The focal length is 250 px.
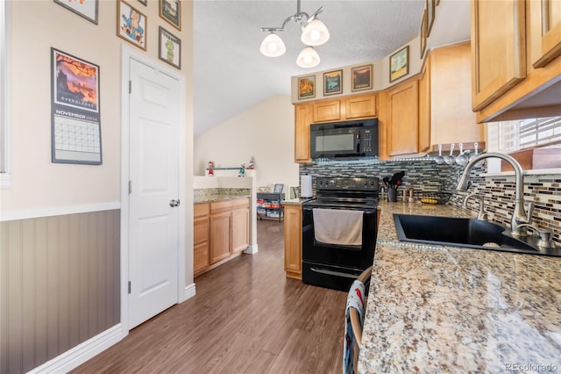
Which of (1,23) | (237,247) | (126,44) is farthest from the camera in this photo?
(237,247)

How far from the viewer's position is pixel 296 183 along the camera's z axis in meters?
6.98

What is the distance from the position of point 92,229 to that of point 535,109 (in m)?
2.20

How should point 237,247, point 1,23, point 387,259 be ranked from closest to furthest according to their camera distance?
1. point 387,259
2. point 1,23
3. point 237,247

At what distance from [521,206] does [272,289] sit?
82.7 inches

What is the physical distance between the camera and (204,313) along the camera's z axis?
6.84ft

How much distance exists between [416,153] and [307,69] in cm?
325

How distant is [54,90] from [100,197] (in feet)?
2.12

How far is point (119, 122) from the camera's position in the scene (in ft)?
5.69

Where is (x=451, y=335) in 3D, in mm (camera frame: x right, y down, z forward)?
(281, 243, 413)

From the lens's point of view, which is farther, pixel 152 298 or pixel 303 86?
pixel 303 86

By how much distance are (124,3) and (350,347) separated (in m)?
2.37

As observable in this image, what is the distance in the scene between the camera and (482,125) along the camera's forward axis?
175 cm

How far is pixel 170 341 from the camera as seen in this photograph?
1.72 metres

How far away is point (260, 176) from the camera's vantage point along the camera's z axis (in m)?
7.28

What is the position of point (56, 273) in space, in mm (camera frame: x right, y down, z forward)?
(-1255, 484, 1411)

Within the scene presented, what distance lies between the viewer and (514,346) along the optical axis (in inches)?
15.0

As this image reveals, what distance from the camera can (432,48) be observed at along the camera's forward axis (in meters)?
1.85

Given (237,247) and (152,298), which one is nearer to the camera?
(152,298)

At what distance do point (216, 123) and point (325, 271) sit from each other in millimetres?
6402

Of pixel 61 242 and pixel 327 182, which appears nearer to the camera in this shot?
pixel 61 242

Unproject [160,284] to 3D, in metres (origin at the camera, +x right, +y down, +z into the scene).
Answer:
(-0.99, 0.81, 2.08)

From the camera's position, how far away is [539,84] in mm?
556
